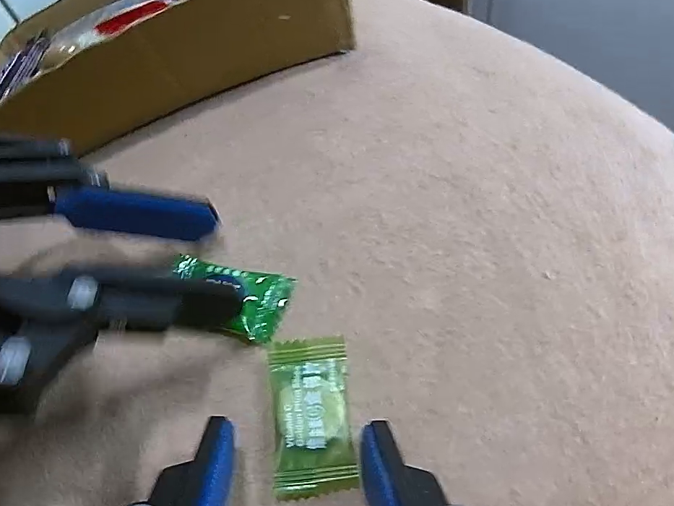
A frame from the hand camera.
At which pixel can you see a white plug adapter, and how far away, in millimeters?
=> I don't see any white plug adapter in this image.
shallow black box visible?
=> no
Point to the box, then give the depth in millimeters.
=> <189, 50>, 188 mm
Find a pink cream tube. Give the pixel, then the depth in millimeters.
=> There isn't a pink cream tube in this view.
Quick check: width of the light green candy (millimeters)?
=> 22 mm
